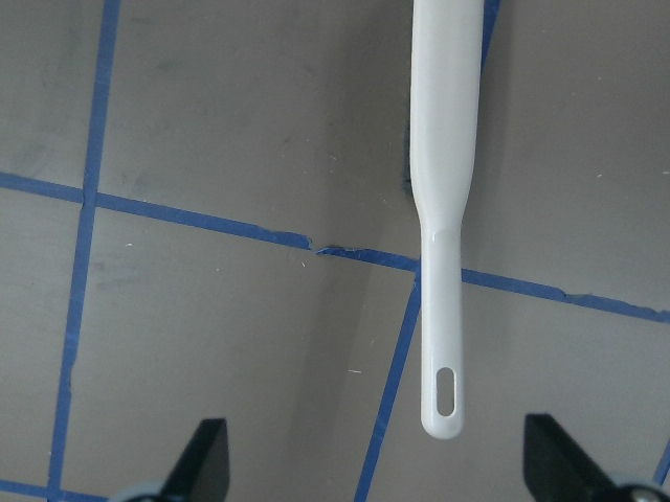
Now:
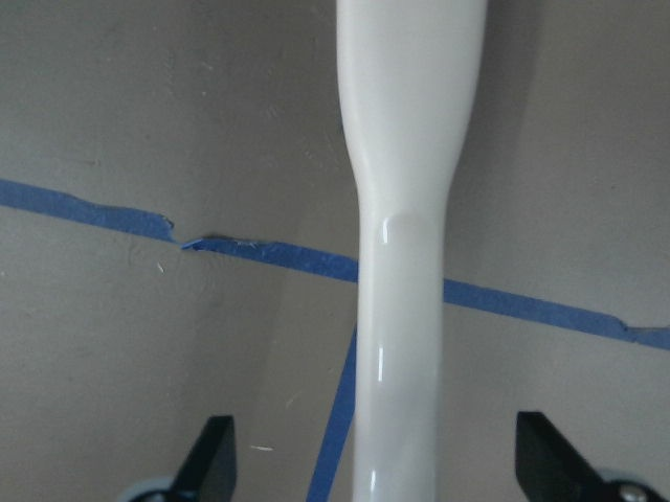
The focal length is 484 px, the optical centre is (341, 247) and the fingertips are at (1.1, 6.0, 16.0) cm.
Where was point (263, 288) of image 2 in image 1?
[358, 275]
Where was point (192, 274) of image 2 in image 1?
[320, 268]
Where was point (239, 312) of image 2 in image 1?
[345, 289]
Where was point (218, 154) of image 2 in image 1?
[337, 202]
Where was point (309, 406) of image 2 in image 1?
[383, 345]
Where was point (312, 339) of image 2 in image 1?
[385, 304]
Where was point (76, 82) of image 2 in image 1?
[267, 168]
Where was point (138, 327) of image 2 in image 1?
[289, 299]
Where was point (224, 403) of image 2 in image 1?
[334, 343]
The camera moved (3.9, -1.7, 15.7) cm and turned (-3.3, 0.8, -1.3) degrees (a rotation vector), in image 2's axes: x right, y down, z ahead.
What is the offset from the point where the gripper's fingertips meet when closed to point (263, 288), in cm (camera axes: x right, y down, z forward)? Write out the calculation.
Match in image 1: (358, 275)
Lens distortion: small
With the camera's turn undone = (358, 275) rotated by (3.3, -0.8, 1.3) degrees = (351, 247)
Parallax in x = 351 - 263 = 88 px
Pixels from centre = 351 - 341 = 10 px
Depth = (focal length · move right - pixels from centre · move ahead) / parallax = (484 · 3.9 - 10 · 15.7) / 88 = (1887.6 - 157) / 88 = 1730.6 / 88 = 19.7 cm
Right of the camera = (x - centre x) · depth / focal length = (263 - 341) · 19.7 / 484 = -3.2 cm
Down from the camera = (y - centre y) · depth / focal length = (288 - 247) · 19.7 / 484 = 1.7 cm
Offset = (right, down, depth) - fingertips = (-3.2, 1.7, 19.7) - (1.1, 6.0, 16.0) = (-4.3, -4.3, 3.7) cm
Between the fingers? no
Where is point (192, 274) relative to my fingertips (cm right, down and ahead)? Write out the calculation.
Match in image 1: (320, 268)
Lens distortion: small
With the camera's turn undone = (320, 268) rotated by (3.3, -0.8, 1.3) degrees = (313, 240)
Parallax in x = 313 - 192 = 121 px
Pixels from centre = 313 - 341 = -28 px
Depth = (focal length · move right - pixels from centre · move ahead) / parallax = (484 · 3.9 - (-28) · 15.7) / 121 = (1887.6 - (-439.6)) / 121 = 2327.2 / 121 = 19.2 cm
Right of the camera = (x - centre x) · depth / focal length = (192 - 341) · 19.2 / 484 = -5.9 cm
Down from the camera = (y - centre y) · depth / focal length = (274 - 247) · 19.2 / 484 = 1.1 cm
Offset = (right, down, depth) - fingertips = (-5.9, 1.1, 19.2) - (1.1, 6.0, 16.0) = (-7.0, -4.9, 3.2) cm
Between the fingers? no
